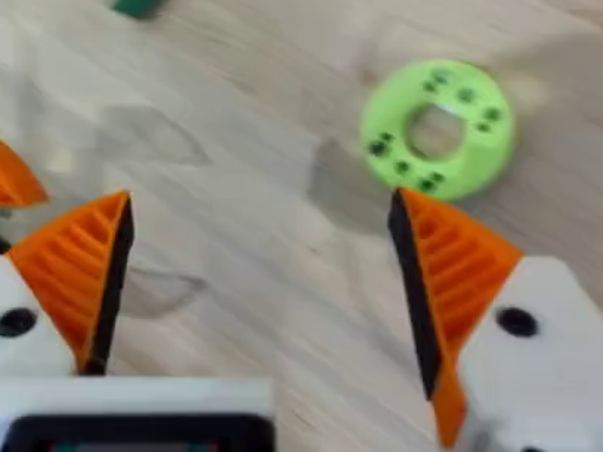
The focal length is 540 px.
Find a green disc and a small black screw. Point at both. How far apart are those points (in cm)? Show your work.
Green disc: pixel (444, 83), depth ≈ 32.5 cm
Small black screw: pixel (19, 313), depth ≈ 14.9 cm
Gap in the image plane ≈ 20.3 cm
Depth gap = 32.5 − 14.9 = 17.6 cm
Distance = √(gap in the image plane² + depth gap²) = √(20.3² + 17.6²) = 26.9 cm
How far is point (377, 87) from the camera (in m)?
0.36
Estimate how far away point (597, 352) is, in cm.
9.5
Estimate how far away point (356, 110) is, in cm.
36.8
